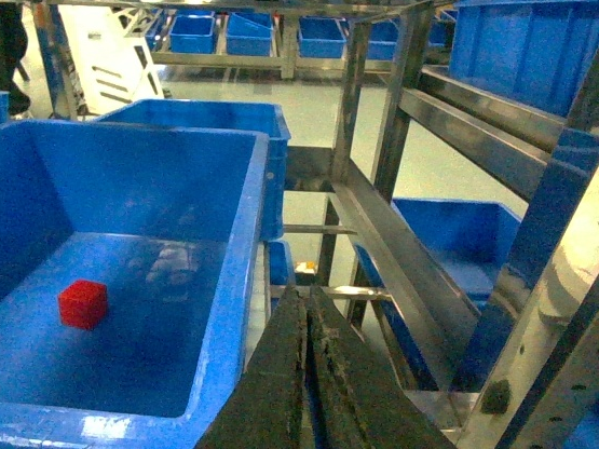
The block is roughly 2 in across.
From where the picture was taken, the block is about 17 in away.
